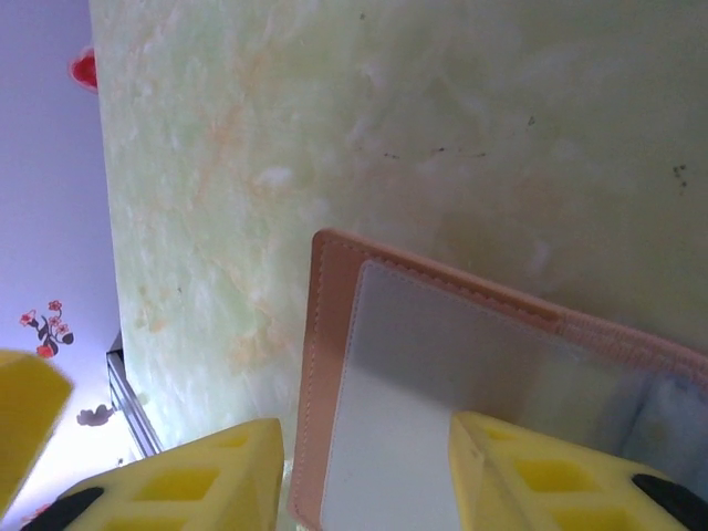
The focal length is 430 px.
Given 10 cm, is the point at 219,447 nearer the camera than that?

yes

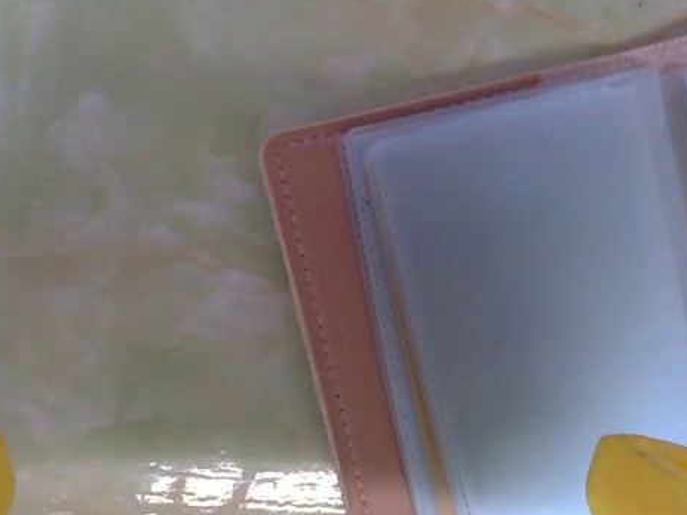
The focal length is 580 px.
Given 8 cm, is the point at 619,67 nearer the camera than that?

no

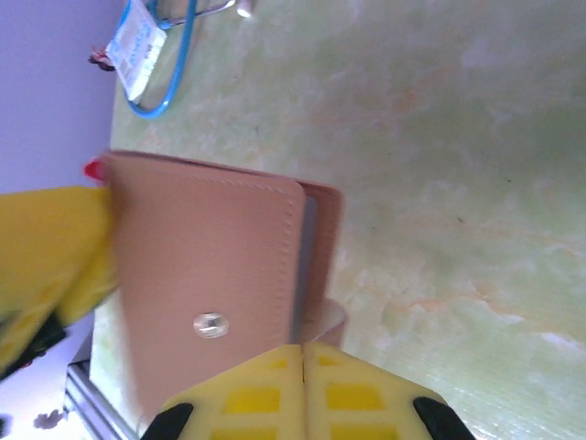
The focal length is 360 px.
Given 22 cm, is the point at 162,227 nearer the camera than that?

yes

